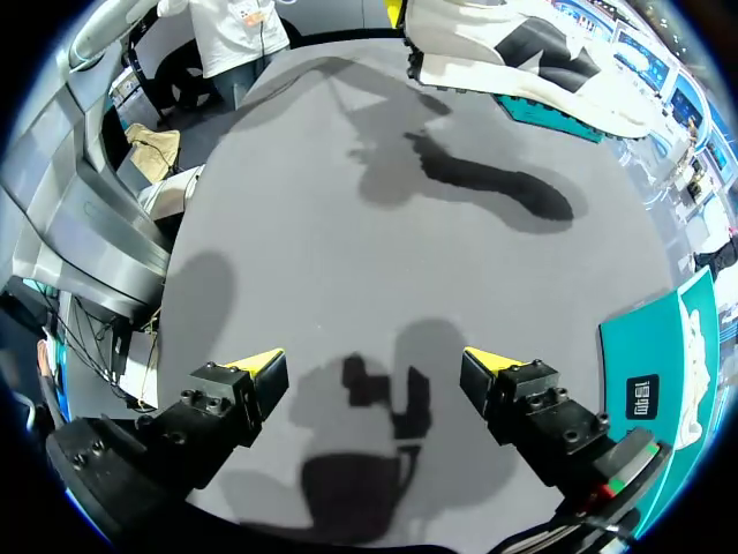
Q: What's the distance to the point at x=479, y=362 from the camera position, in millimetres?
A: 93 millimetres
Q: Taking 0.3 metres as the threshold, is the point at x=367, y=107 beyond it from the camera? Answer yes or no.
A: Yes
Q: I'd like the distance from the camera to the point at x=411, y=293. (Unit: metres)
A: 0.252 metres
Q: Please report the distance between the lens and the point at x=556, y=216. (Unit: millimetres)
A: 282 millimetres
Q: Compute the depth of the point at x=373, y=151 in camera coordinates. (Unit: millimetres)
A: 337 millimetres
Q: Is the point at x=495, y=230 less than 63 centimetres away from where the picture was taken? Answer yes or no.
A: Yes
